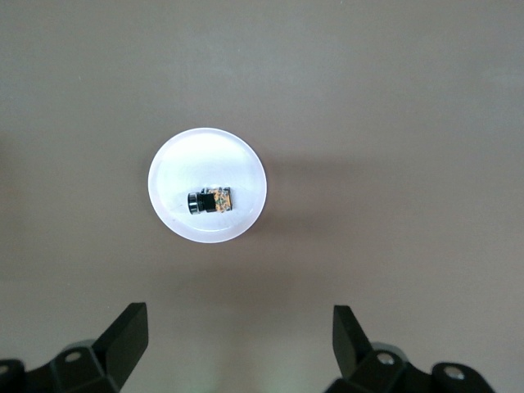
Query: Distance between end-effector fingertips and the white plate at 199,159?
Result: 37.0 cm
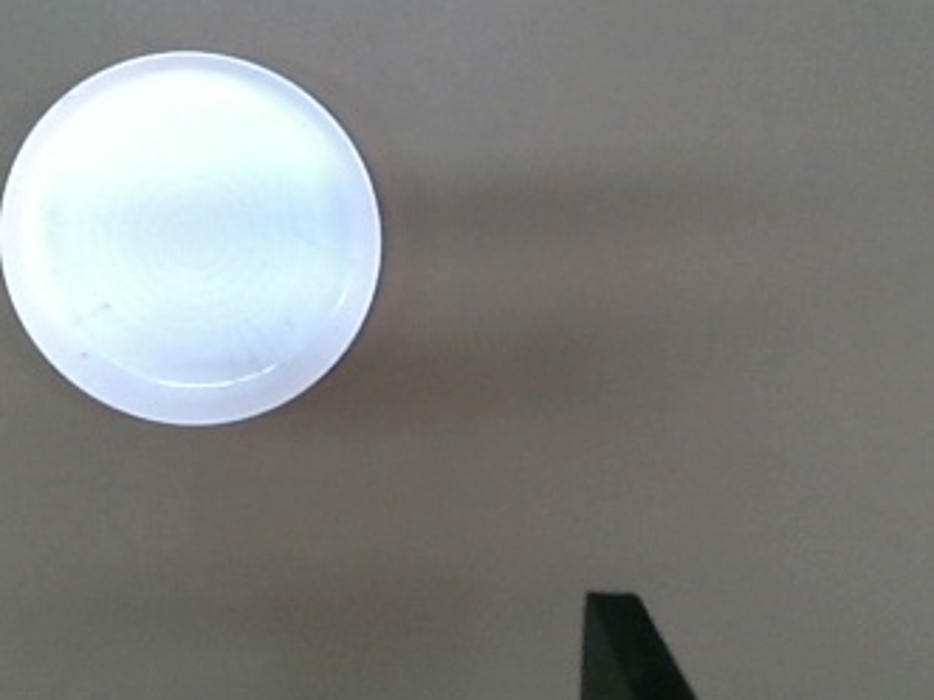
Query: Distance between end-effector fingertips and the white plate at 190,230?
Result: 39.2 cm
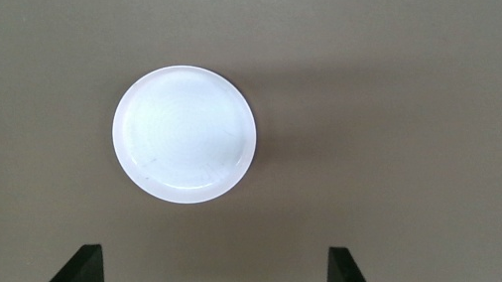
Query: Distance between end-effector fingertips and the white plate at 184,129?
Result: 35.5 cm
